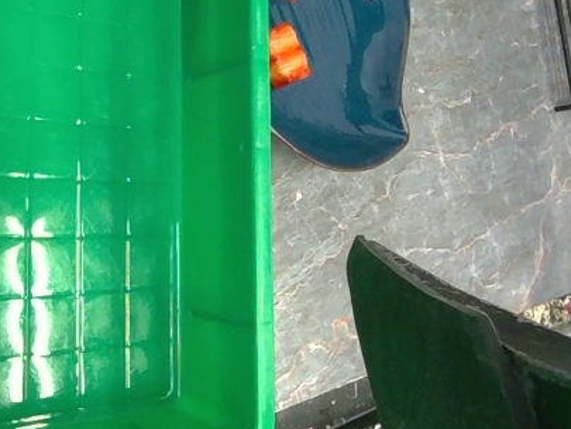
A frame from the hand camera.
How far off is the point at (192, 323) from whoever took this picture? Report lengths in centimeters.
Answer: 30.9 cm.
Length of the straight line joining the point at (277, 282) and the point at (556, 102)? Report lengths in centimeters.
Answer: 37.2 cm.
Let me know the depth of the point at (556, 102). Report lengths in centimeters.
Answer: 60.4 cm.
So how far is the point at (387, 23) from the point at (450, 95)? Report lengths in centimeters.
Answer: 11.3 cm.
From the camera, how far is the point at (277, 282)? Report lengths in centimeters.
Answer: 37.2 cm.
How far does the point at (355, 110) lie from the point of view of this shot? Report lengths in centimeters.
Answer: 39.1 cm.
